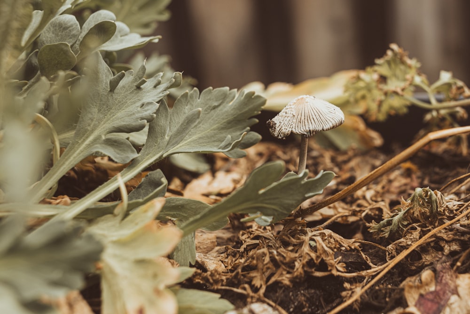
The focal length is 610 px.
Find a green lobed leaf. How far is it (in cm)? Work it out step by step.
Position in the image: (188, 132)
Edges: (64, 213), (259, 96)
Size in the image = sqrt((259 - 64)^2 + (213 - 96)^2) = 227 px
Real size ≈ 6.6 cm
Distance = focal length * real size / size in the image = 610 * 6.6 / 227 = 17.7 cm
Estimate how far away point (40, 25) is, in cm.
17.4
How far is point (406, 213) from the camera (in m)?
0.174
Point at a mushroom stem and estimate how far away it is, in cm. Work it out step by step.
Position in the image: (302, 154)
Edges: (300, 173), (305, 135)
Size in the image = sqrt((305 - 300)^2 + (173 - 135)^2) = 38 px
Real size ≈ 1.1 cm
Distance = focal length * real size / size in the image = 610 * 1.1 / 38 = 17.7 cm
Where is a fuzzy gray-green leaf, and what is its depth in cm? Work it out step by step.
Position in the image: (264, 195)
Edges: (181, 226), (333, 173)
Size in the image = sqrt((333 - 181)^2 + (226 - 173)^2) = 161 px
Real size ≈ 4.2 cm
Distance = focal length * real size / size in the image = 610 * 4.2 / 161 = 15.9 cm
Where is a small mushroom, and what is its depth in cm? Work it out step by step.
Position in the image: (305, 121)
Edges: (272, 135), (338, 107)
Size in the image = sqrt((338 - 272)^2 + (135 - 107)^2) = 72 px
Real size ≈ 2.0 cm
Distance = focal length * real size / size in the image = 610 * 2.0 / 72 = 16.9 cm
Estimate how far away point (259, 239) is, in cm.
17.5
